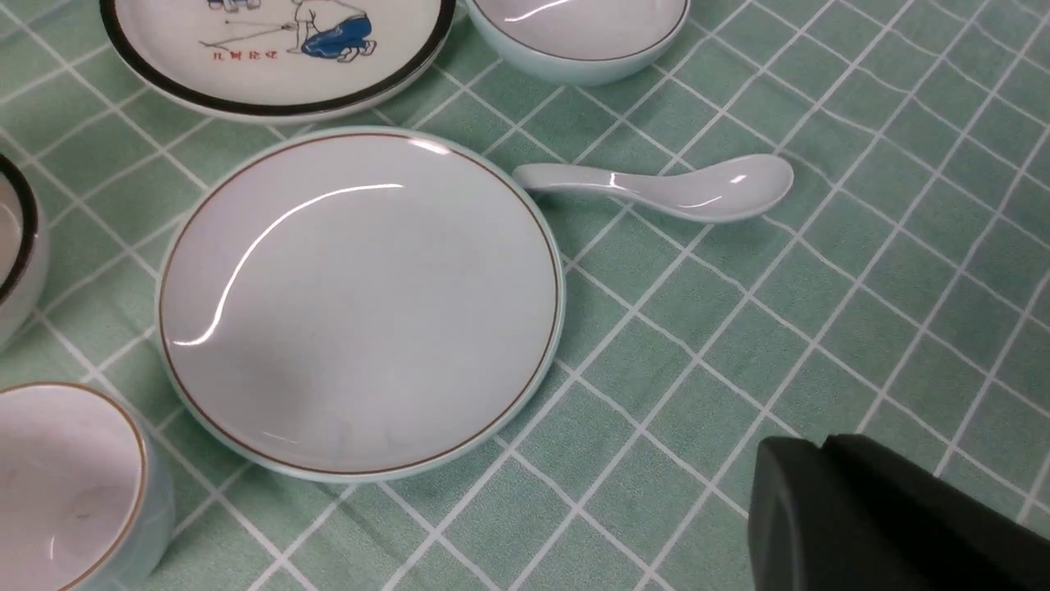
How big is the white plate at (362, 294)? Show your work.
True size ≈ 17.7 cm
Opposite edges: (162, 344), (560, 265)
Size in the image = sqrt((560 - 162)^2 + (344 - 265)^2) = 406 px
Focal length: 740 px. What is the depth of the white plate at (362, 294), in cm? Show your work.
Depth = focal length * true size / size in the image = 740 * 17.7 / 406 = 32.3 cm
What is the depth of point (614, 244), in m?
0.387
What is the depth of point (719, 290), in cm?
38.0
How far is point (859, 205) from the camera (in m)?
0.417
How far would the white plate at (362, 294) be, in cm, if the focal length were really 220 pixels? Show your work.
Depth = focal length * true size / size in the image = 220 * 17.7 / 406 = 9.6 cm
